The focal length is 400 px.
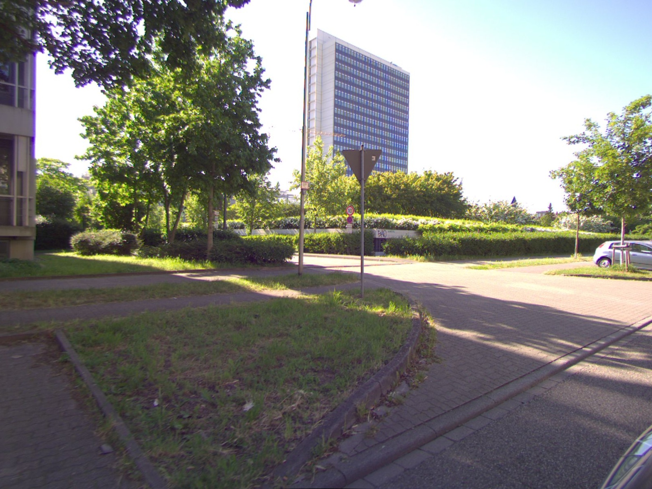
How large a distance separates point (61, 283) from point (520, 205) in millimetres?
62519

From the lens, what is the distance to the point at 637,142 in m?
17.2

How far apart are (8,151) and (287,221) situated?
67.5 feet

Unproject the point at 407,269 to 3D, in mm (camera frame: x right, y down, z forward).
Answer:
(3082, 923, 15289)

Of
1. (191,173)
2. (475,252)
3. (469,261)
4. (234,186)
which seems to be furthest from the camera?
(475,252)

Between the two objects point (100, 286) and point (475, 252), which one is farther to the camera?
point (475, 252)

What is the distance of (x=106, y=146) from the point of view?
16.8 m

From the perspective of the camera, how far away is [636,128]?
16.8 metres

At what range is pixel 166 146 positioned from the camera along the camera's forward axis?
14404 millimetres

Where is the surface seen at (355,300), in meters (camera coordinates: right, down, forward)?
(0.56, 1.02, 7.64)

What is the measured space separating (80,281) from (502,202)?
58448mm

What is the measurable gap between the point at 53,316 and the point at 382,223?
2180 cm

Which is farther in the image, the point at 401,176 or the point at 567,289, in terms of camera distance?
the point at 401,176

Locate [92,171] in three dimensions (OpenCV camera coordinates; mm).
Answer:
(-11516, -3469, 19836)

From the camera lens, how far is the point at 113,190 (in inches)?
822

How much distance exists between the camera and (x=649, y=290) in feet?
41.1

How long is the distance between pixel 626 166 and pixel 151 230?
22.8 m

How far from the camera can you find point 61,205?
2577 cm

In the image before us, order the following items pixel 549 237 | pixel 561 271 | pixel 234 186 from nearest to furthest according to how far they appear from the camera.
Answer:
pixel 234 186
pixel 561 271
pixel 549 237

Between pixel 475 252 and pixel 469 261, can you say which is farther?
pixel 475 252

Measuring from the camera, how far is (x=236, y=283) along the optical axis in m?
9.36

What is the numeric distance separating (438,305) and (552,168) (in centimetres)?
1364

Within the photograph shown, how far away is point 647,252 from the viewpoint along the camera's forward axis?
62.5 ft
